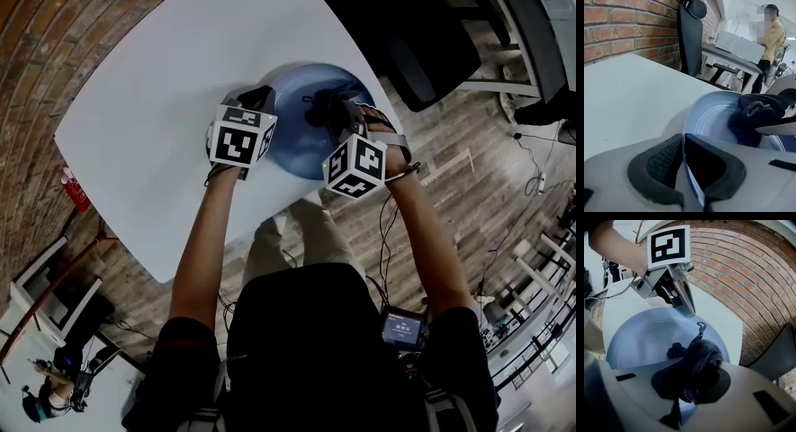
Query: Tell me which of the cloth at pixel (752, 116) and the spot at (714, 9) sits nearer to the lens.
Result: The cloth at pixel (752, 116)
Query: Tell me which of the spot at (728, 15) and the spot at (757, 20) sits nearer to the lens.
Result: The spot at (728, 15)
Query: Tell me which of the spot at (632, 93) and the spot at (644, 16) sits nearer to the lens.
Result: The spot at (632, 93)
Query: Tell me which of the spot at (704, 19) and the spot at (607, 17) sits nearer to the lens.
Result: The spot at (607, 17)
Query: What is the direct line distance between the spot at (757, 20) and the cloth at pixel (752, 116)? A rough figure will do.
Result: 397 cm
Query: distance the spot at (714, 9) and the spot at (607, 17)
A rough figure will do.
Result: 168 cm
